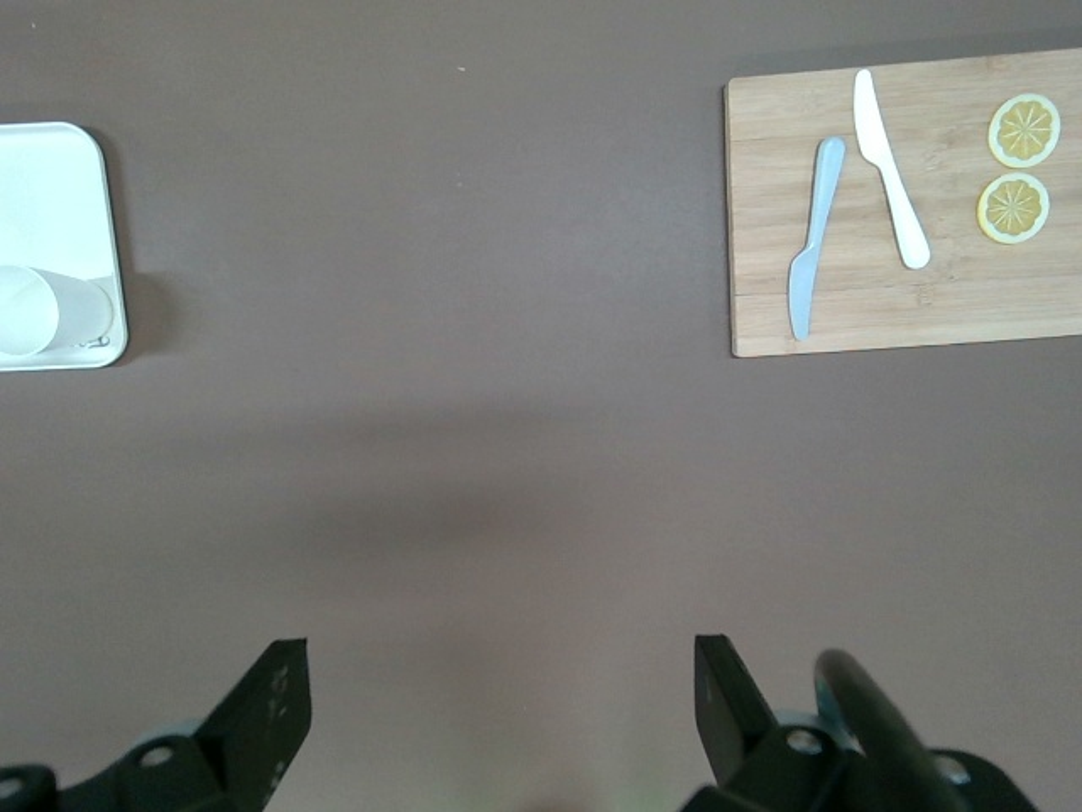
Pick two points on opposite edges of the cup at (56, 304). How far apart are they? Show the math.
True span: about 6.2 cm
Edge pixels: (56, 274), (56, 347)
Span in the image = 347 - 274 = 73 px
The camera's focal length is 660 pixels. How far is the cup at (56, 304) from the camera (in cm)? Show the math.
Depth = focal length * true span / span in the image = 660 * 6.2 / 73 = 56.1 cm
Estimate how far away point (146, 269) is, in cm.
60.9
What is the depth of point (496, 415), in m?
0.615
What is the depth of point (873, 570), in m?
0.622
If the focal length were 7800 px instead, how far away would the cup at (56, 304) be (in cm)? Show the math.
Depth = focal length * true span / span in the image = 7800 * 6.2 / 73 = 662.5 cm
